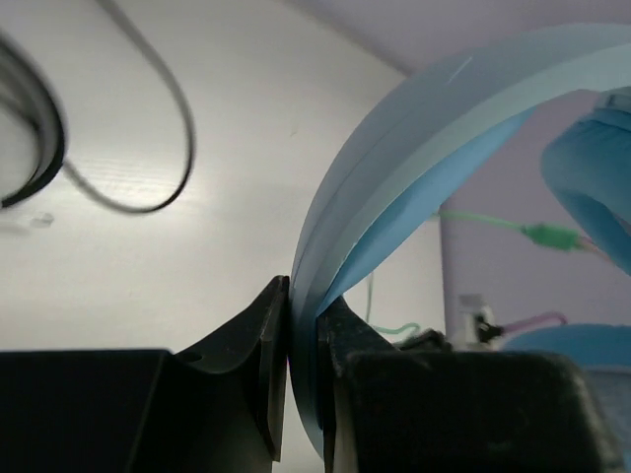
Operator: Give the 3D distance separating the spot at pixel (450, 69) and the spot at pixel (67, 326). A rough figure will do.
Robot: Somewhere around 36 cm.
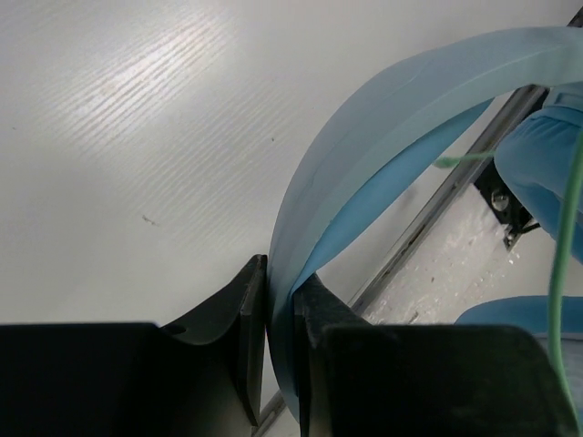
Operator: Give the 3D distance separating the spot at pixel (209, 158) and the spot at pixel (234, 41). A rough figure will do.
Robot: Somewhere around 11 cm.
